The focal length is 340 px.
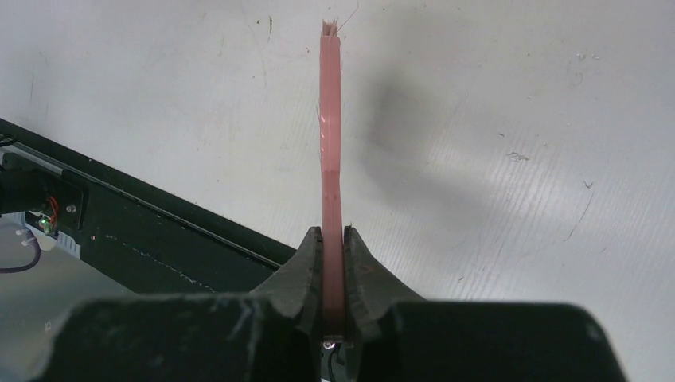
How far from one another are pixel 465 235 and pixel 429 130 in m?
0.107

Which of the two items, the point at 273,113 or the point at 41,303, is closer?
the point at 273,113

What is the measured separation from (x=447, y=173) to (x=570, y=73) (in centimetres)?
12.9

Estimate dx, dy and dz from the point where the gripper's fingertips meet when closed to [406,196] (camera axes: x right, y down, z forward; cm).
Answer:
(7.0, -1.6, 19.6)

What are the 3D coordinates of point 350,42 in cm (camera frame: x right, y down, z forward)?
(1.3, -15.5, 35.0)

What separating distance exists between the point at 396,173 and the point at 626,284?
21.7cm

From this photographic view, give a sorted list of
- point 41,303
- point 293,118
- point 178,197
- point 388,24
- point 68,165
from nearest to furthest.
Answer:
point 388,24 < point 293,118 < point 178,197 < point 68,165 < point 41,303

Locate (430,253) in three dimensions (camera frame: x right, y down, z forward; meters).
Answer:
(0.092, 0.059, 0.342)

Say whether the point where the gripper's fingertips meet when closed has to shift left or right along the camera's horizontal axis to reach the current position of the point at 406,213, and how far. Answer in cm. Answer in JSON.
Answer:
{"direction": "right", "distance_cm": 7.0}

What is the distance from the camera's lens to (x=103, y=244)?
51.0 centimetres

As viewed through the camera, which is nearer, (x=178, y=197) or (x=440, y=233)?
(x=440, y=233)

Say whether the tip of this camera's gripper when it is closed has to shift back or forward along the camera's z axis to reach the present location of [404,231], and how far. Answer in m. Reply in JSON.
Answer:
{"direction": "forward", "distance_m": 0.200}

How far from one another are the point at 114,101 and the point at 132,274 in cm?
24.8

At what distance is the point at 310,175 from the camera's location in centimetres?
38.0

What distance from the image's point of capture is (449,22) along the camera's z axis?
316mm

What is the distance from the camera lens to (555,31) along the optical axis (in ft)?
0.943

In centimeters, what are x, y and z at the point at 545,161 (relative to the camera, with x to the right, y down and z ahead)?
(18.2, -2.8, 29.9)

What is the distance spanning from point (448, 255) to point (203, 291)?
1.034ft

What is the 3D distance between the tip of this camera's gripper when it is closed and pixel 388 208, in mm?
210

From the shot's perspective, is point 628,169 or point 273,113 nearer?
point 628,169

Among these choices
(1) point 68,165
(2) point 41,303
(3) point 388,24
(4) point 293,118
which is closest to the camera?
(3) point 388,24

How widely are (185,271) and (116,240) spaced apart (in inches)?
5.18

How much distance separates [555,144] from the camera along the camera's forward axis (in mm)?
295

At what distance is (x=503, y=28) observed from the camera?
0.301 meters

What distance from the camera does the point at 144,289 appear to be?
488 millimetres

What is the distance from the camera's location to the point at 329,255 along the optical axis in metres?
0.115

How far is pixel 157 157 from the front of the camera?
45.7cm
